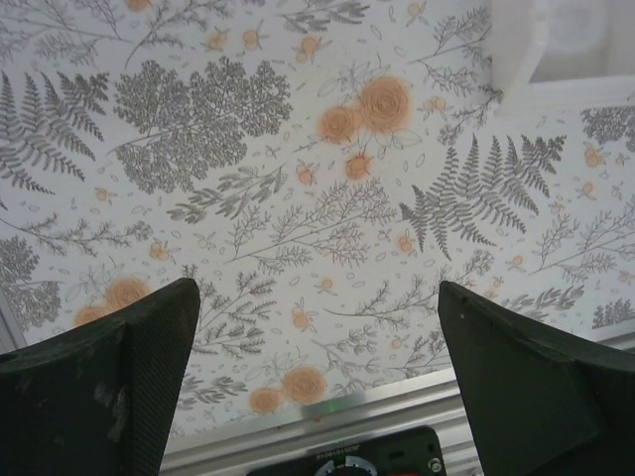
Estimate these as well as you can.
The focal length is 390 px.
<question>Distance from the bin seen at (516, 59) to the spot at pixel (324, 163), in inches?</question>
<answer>About 6.3in, straight-line.</answer>
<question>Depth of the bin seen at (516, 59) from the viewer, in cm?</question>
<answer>Roughly 27.4cm.</answer>
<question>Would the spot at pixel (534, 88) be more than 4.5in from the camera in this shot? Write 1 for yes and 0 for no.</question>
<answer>1</answer>
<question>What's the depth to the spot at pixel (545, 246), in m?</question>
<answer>Roughly 0.358m from the viewpoint.</answer>
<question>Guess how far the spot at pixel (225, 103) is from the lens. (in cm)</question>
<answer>It's roughly 32.3cm from the lens.</answer>
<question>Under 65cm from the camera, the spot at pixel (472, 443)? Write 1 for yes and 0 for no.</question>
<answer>1</answer>
